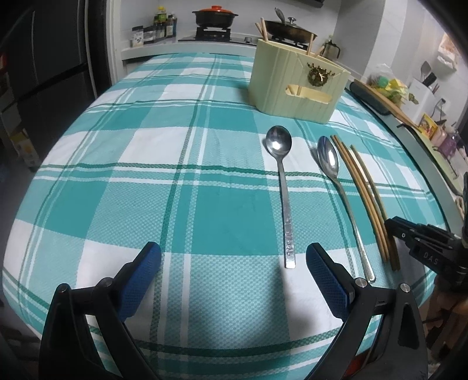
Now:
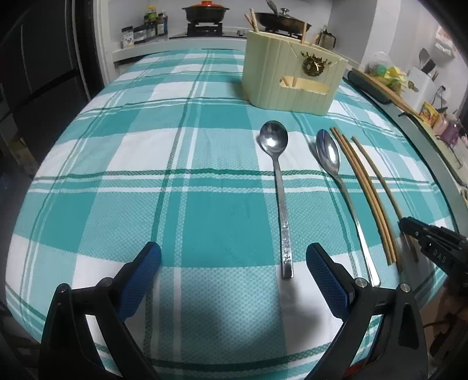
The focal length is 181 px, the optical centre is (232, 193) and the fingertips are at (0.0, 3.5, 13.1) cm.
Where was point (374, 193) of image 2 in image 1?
[370, 197]
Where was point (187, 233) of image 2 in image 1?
[197, 223]
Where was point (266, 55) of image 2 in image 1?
[275, 65]
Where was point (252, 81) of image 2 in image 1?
[259, 88]
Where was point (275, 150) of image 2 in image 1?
[279, 152]
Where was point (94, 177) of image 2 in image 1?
[104, 167]
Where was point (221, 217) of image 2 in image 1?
[230, 209]
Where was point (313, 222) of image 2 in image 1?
[313, 219]
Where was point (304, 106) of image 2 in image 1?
[307, 114]
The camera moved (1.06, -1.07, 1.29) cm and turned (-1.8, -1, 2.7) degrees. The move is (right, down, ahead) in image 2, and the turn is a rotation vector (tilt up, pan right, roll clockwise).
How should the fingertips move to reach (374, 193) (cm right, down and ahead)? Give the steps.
Same point in image 1: (370, 197)
Lens distortion: too large to triangulate
Depth ≈ 18.8 cm
Right of the camera ≈ 19.1 cm
Down from the camera ≈ 0.0 cm
Offset = (right, down, depth) − fingertips = (19.1, 0.0, 18.8) − (0.0, 3.5, 13.1) = (19.1, -3.5, 5.7) cm
Between the fingers? no
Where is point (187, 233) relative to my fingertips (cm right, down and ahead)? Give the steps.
Same point in image 1: (197, 223)
Lens distortion: too large to triangulate
Depth ≈ 14.2 cm
Right of the camera ≈ -3.7 cm
Down from the camera ≈ 3.3 cm
Offset = (right, down, depth) − fingertips = (-3.7, 3.3, 14.2) − (0.0, 3.5, 13.1) = (-3.7, -0.2, 1.1) cm
Between the fingers? maybe
